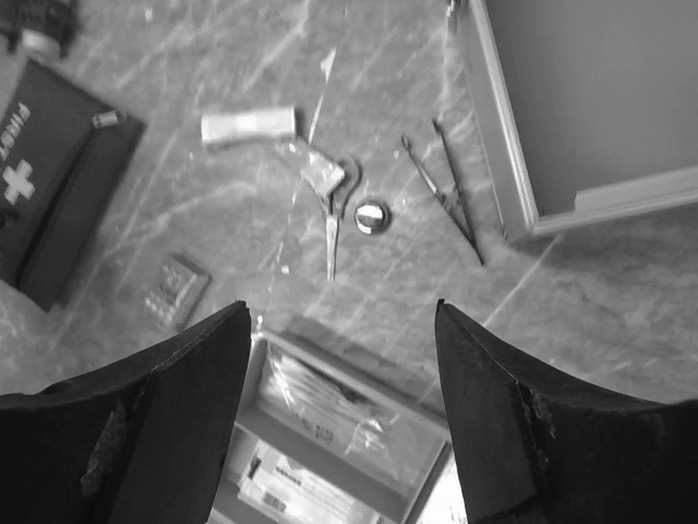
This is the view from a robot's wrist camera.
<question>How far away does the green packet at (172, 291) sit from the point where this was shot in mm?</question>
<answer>341</answer>
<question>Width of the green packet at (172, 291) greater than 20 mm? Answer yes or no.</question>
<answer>yes</answer>
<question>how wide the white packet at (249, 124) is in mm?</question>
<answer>24</answer>
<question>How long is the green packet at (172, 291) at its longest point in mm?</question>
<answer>60</answer>
